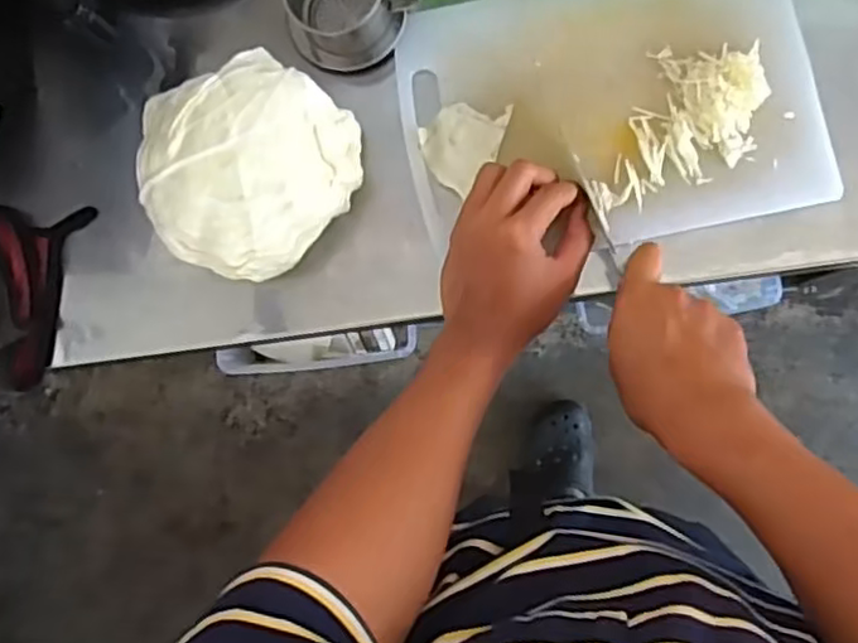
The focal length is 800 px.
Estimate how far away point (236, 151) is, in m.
0.531
